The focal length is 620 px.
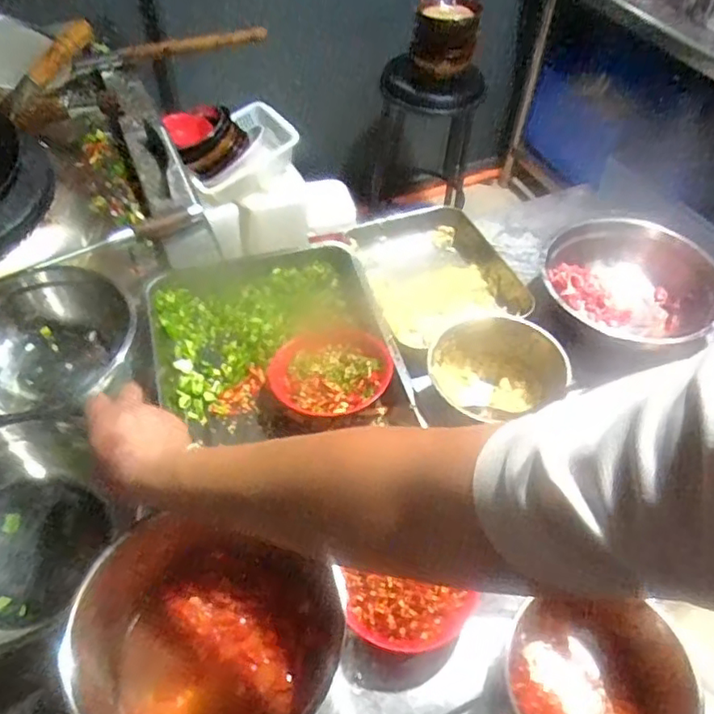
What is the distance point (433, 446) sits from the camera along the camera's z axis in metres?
0.350

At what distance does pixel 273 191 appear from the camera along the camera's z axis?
66.81 inches

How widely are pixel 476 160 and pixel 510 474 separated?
6.976 feet

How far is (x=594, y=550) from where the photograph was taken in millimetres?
265

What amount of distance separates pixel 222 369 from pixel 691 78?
1362 millimetres

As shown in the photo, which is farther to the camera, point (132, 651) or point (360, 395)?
point (360, 395)

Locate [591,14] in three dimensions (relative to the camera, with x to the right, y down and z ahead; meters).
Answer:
(0.615, -0.896, 1.627)

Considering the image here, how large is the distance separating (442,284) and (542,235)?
0.204 metres

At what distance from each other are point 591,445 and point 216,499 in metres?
0.278

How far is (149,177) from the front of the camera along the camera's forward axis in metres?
1.048

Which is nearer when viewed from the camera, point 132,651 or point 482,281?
point 132,651

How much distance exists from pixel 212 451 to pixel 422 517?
0.200 meters

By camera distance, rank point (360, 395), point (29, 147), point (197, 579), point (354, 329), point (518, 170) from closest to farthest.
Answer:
point (197, 579), point (360, 395), point (354, 329), point (29, 147), point (518, 170)

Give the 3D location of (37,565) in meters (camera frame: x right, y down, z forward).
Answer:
(-0.318, 0.208, 0.619)

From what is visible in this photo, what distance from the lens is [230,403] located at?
74.8 cm

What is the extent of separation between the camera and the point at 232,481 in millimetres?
441

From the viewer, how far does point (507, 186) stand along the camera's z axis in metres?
2.455

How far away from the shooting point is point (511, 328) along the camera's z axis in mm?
709

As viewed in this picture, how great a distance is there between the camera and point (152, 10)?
5.702ft

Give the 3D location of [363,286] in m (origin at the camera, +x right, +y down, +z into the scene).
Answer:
(0.010, -0.099, 0.870)

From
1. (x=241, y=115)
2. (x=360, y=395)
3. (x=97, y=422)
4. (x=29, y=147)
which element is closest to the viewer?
(x=97, y=422)

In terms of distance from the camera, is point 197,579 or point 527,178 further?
point 527,178

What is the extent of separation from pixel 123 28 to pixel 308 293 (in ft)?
4.733
